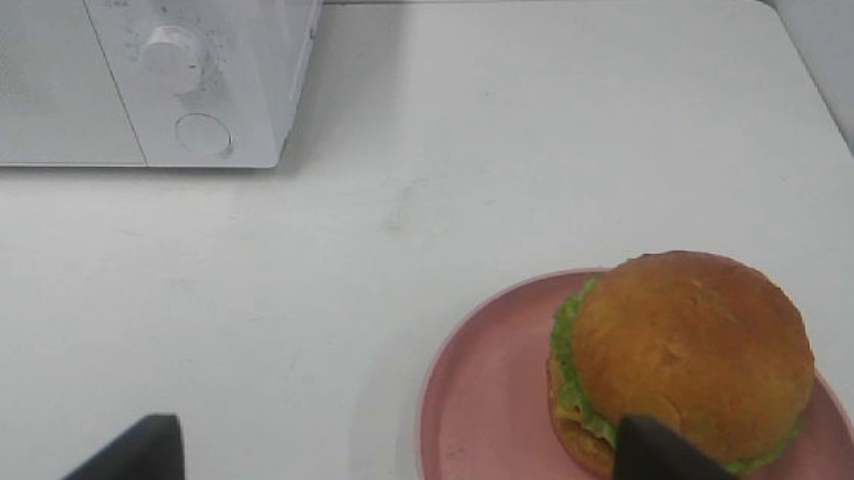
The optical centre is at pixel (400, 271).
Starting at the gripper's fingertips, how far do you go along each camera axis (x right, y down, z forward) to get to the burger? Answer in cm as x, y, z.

(11.9, 0.3, 19.4)

